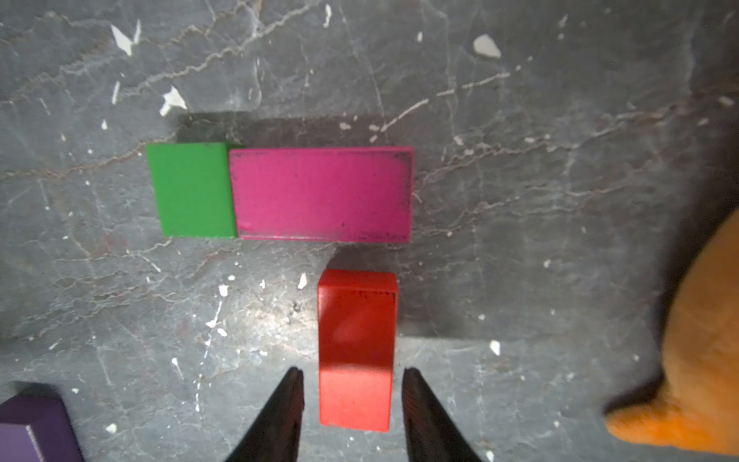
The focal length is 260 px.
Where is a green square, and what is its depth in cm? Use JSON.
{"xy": [191, 177], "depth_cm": 8.8}
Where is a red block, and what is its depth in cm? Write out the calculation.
Location: (358, 295)
Edges: (319, 348), (393, 352)
Apparent size = √((393 - 319)² + (352 - 348)²) = 74 px
Real size ≈ 2.6 cm
Depth = focal length · real size / apparent size = 260 · 2.6 / 74 = 9.1 cm
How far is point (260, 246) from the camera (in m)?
0.109
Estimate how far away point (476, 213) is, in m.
0.097
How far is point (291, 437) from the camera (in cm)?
8.3
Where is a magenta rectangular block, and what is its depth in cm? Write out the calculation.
Location: (319, 193)
Edges: (233, 195), (412, 195)
Apparent size = 412 - 233 = 179 px
Real size ≈ 6.0 cm
Depth = focal length · real size / apparent size = 260 · 6.0 / 179 = 8.7 cm
